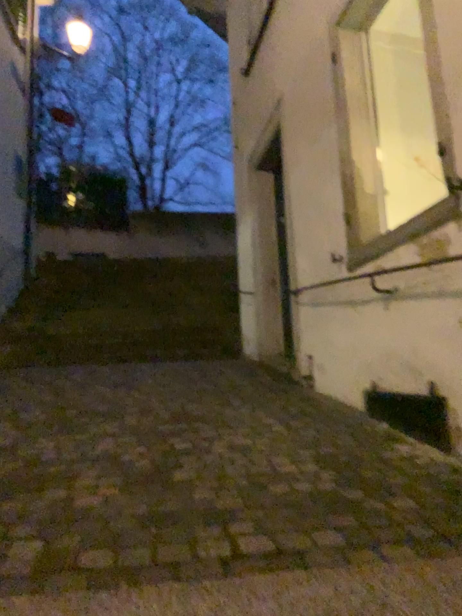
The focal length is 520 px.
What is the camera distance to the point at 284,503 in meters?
1.78

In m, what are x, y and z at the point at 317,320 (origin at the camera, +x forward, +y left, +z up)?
(4.07, -0.69, -0.15)

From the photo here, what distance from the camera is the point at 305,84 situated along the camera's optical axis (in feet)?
13.5

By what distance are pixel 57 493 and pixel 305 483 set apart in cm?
94

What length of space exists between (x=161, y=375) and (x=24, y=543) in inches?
135

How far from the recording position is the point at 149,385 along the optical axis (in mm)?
4496

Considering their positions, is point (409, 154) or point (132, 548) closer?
point (132, 548)

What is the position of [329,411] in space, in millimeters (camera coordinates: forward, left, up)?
(3322, -640, -707)

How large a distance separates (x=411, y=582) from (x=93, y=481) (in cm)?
128

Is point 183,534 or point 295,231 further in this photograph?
point 295,231

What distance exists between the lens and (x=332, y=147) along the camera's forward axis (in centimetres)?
367

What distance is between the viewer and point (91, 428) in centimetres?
296

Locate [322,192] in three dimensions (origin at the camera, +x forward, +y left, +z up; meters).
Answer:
(3.85, -0.69, 0.81)

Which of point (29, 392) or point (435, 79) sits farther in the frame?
point (29, 392)

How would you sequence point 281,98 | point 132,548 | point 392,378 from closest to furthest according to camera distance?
point 132,548 < point 392,378 < point 281,98

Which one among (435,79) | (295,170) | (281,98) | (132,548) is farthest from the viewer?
(281,98)

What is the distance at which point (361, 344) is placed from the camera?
3205 mm

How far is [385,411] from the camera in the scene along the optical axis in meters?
2.89

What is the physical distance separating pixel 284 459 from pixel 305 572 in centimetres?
96

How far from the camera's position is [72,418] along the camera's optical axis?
3.25m

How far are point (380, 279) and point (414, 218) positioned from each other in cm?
49

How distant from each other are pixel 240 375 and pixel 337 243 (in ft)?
5.73

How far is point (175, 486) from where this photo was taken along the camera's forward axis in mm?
1979
